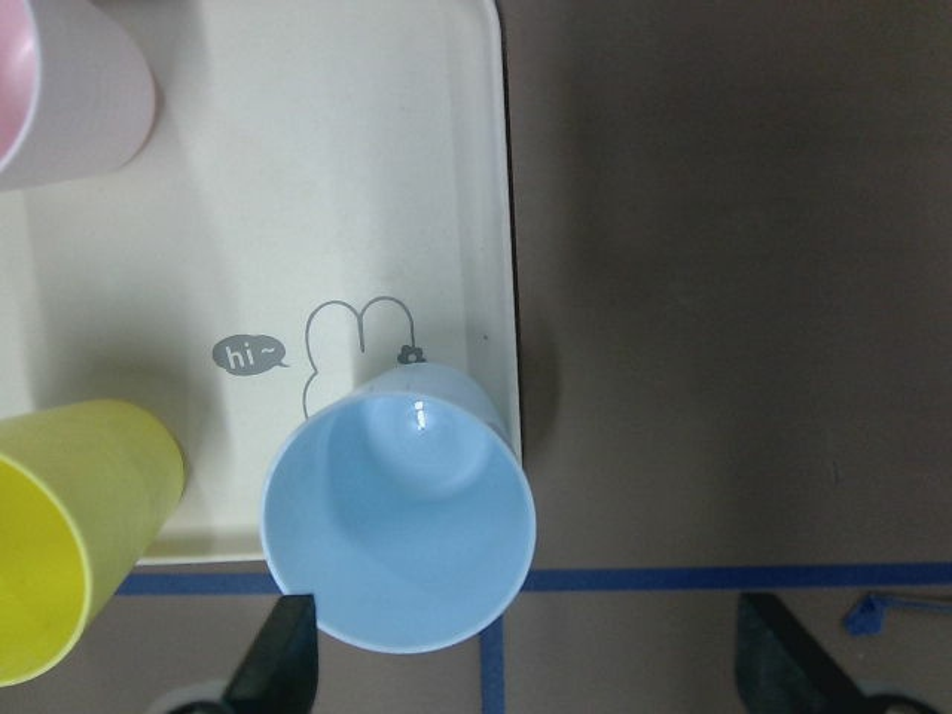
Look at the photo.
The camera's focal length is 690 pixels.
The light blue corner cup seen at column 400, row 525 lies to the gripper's left.
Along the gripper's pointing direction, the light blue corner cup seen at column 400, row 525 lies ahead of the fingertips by 8.8 cm.
